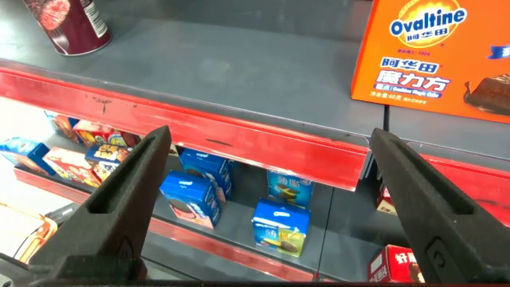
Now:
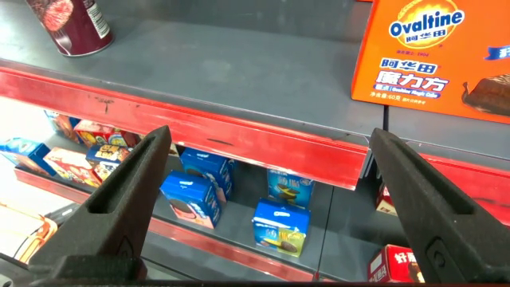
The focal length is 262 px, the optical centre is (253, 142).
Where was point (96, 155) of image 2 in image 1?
[95, 155]
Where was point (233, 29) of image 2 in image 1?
[232, 28]
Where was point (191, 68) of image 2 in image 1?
[190, 67]
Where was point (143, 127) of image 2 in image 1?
[141, 127]
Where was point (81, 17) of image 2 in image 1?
[78, 16]
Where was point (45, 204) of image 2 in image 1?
[44, 204]
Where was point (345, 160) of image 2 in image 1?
[345, 161]
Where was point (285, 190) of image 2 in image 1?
[285, 190]
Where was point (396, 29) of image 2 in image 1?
[397, 28]
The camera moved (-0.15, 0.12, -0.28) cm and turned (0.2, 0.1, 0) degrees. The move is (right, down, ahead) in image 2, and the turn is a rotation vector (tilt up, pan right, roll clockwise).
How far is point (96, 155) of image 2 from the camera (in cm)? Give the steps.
Match in image 1: (95, 155)
Lens distortion: small
Corrected for the turn = (95, 155) rotated by (-0.2, -0.1, 0) degrees = (94, 156)
Disparity in x = 94 - 96 = -2 px, too small to triangulate
Depth ≈ 58.1 cm
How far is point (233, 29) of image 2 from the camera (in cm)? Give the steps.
Match in image 1: (232, 28)
Lens distortion: small
Corrected for the turn = (232, 28) rotated by (-0.2, -0.1, 0) degrees = (232, 29)
Disparity in x = 232 - 233 = -1 px, too small to triangulate
Depth ≈ 33.9 cm
